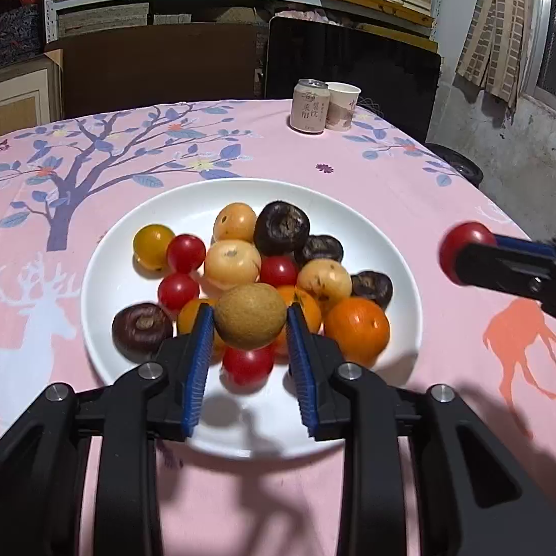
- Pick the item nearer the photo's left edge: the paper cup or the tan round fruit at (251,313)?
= the tan round fruit
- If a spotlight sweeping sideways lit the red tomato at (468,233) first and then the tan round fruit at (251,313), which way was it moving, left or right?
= left
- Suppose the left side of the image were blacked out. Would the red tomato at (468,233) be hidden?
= no
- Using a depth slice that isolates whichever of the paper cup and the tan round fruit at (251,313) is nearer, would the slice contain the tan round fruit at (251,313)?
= yes
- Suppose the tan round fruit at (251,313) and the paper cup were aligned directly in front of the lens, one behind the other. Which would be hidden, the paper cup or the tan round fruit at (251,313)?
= the paper cup
